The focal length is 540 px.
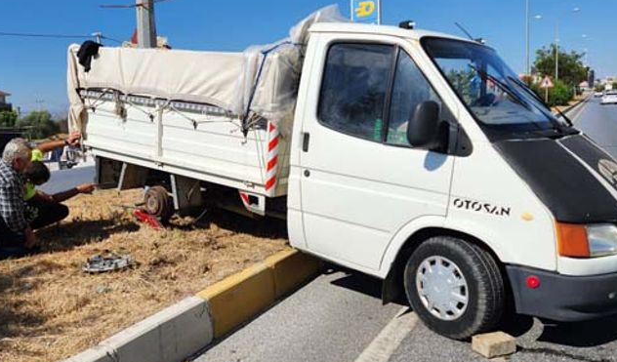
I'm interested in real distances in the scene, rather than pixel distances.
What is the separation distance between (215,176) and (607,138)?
17.2 m

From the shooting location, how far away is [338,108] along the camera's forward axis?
14.2 ft

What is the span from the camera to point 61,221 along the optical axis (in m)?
6.60

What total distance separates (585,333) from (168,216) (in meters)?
4.36

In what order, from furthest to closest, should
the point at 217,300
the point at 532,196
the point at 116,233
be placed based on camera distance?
the point at 116,233
the point at 217,300
the point at 532,196

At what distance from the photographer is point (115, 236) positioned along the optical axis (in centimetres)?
598

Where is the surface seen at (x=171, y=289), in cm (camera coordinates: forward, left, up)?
(431, 110, -87)

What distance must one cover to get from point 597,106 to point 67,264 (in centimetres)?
5469

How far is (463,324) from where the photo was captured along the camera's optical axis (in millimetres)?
3730

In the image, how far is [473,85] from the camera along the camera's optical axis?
413 centimetres

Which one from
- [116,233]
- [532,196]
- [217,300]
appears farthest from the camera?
[116,233]

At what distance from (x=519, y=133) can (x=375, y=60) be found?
3.86 feet

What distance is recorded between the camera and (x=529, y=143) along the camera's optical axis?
3.72m

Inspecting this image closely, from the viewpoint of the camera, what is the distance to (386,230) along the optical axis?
404 cm

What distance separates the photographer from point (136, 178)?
6725 millimetres

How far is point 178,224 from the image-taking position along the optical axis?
654cm

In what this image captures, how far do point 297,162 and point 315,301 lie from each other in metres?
1.21

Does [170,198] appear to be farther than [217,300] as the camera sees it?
Yes

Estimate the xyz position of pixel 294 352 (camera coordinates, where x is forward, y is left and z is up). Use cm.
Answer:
(372, 10, -118)

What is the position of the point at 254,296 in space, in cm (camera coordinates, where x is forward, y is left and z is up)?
(446, 45, -95)

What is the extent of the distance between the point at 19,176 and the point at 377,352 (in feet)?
12.6

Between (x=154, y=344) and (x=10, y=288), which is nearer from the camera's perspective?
(x=154, y=344)

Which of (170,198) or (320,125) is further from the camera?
(170,198)
